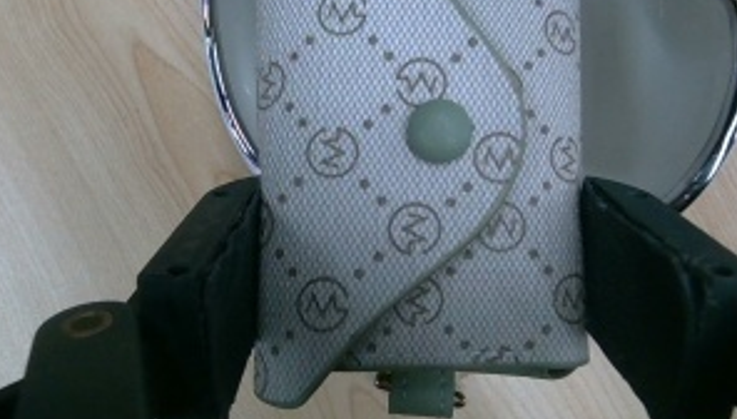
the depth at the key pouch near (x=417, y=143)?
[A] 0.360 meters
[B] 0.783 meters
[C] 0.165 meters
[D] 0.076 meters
[D] 0.076 meters

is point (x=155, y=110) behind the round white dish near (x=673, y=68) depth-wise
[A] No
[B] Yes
[B] Yes

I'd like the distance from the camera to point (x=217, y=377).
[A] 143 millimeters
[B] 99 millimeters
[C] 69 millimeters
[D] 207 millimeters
[C] 69 millimeters

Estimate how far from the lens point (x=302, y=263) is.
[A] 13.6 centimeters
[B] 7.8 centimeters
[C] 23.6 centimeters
[B] 7.8 centimeters

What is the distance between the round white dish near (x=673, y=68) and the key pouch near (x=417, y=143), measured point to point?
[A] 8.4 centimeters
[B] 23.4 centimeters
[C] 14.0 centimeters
[A] 8.4 centimeters

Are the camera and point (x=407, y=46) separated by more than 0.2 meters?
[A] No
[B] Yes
[A] No

